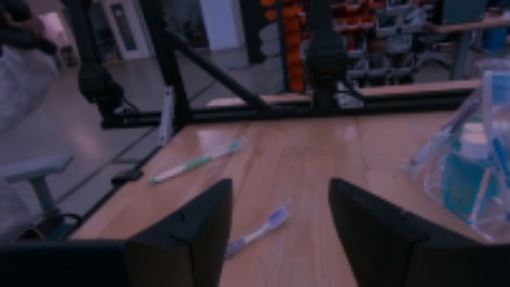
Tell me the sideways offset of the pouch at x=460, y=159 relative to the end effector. Right by 21.3 cm
